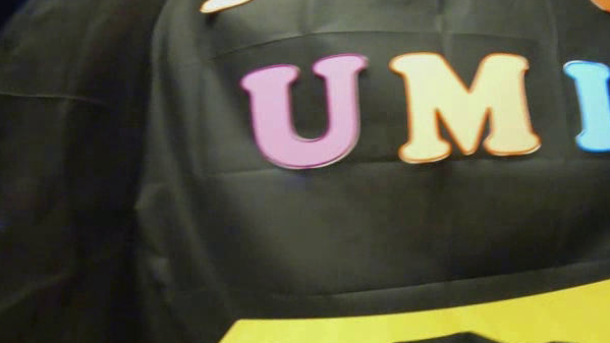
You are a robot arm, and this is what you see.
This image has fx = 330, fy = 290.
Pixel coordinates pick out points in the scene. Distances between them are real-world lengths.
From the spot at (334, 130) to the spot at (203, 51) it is 49 centimeters.
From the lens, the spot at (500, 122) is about 66 centimeters away.
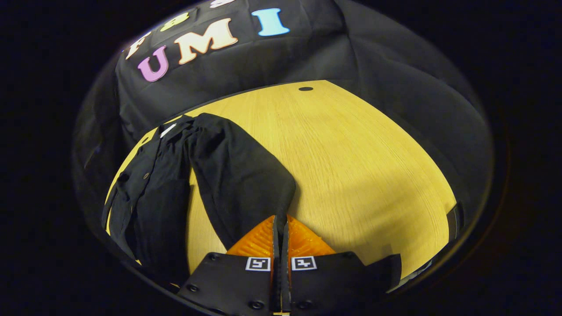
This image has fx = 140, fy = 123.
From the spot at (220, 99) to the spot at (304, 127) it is 74 centimeters.
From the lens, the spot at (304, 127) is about 26 centimeters away.
